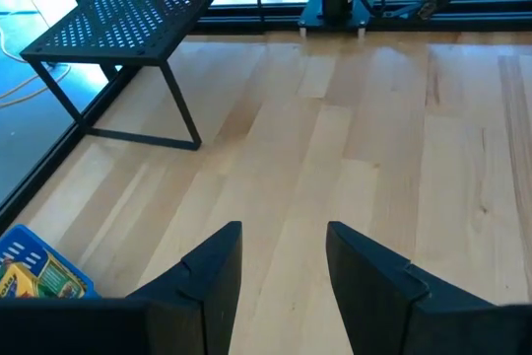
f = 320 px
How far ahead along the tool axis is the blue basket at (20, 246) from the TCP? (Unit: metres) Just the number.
0.228

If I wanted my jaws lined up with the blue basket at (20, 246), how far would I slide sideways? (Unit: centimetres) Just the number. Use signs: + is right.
-28.9

